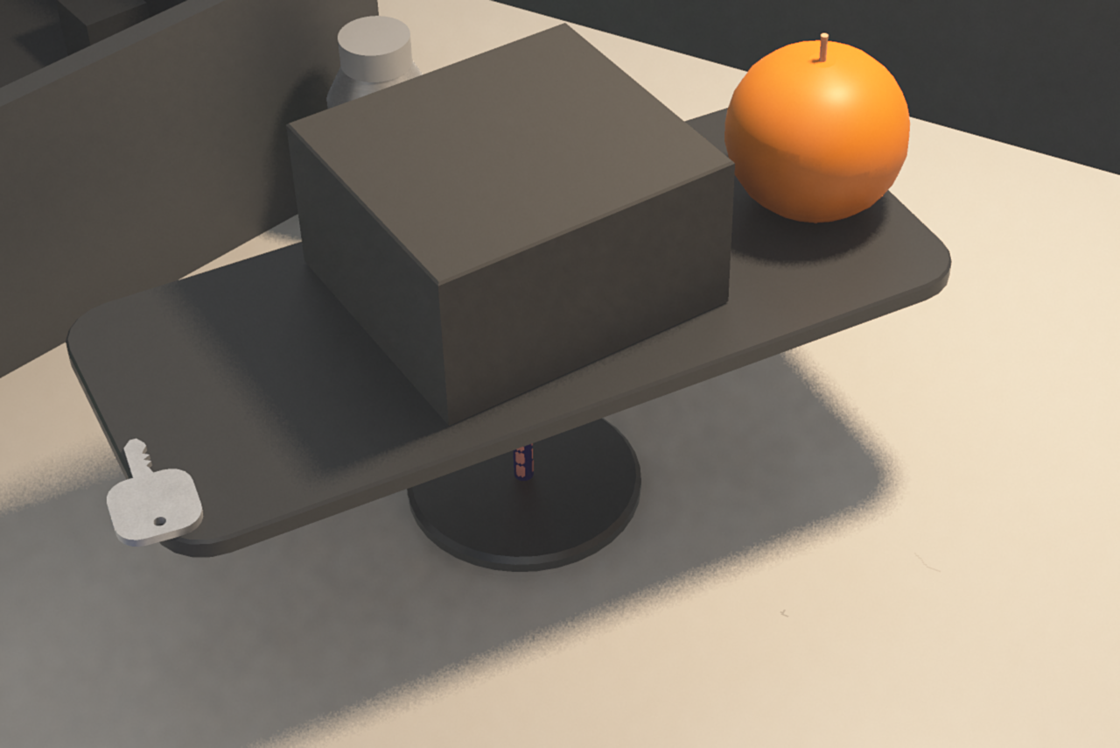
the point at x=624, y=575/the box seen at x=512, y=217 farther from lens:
The point at x=624, y=575
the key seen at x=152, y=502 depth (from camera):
631 mm
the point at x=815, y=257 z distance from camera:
720 mm
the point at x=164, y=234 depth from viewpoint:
852 mm
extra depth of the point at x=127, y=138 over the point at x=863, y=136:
118 mm
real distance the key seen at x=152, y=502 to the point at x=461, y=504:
155 mm
